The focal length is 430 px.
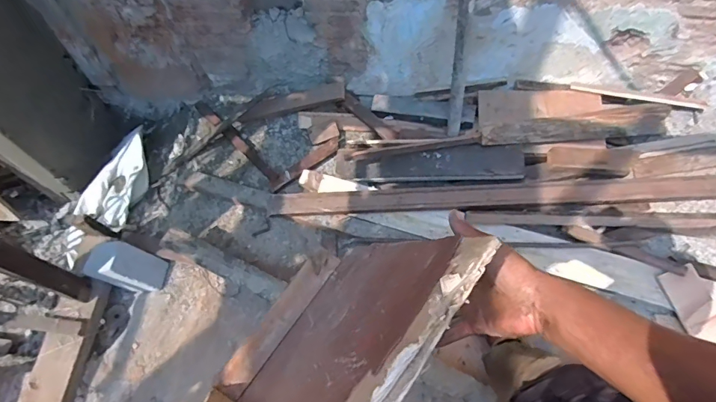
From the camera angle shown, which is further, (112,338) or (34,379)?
(112,338)

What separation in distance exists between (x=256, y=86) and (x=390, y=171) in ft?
2.08

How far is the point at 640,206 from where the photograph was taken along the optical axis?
1.41 metres

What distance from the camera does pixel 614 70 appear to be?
1.42m

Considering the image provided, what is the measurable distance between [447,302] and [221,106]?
60.15 inches

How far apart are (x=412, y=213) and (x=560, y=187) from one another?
0.47m

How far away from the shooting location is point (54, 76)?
1515 mm

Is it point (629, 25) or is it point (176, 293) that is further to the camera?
point (176, 293)

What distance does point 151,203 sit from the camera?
162.2cm

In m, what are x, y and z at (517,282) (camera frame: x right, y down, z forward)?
(0.158, 0.081, 0.429)

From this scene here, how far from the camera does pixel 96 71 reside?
1623 millimetres

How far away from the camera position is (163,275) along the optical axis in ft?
4.70

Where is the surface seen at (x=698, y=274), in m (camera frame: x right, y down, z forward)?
(0.991, 0.213, 1.261)

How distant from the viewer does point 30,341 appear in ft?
5.01

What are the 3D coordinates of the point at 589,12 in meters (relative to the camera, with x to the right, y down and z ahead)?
(0.652, -0.532, 1.222)

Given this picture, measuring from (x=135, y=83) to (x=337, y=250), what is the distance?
103.5 centimetres

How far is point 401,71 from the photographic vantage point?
1503 millimetres

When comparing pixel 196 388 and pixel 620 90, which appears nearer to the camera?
pixel 196 388

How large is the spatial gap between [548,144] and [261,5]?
3.389 feet

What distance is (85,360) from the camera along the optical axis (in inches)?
52.03

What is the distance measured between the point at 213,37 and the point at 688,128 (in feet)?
5.18
